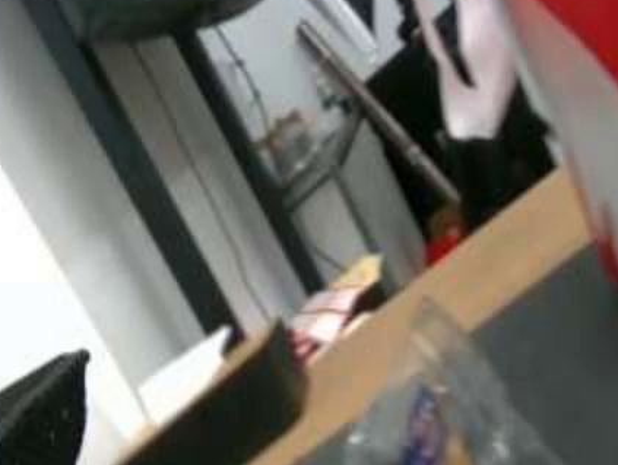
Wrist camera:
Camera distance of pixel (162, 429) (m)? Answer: 0.765 metres.
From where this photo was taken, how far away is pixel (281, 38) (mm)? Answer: Somewhere near 2824 millimetres.
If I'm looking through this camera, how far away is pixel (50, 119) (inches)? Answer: 41.2 inches or so.
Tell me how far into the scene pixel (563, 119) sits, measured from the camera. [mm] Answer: Around 402 millimetres.
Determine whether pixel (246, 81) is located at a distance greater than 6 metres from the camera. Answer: no
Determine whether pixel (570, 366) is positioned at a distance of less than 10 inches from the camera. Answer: no
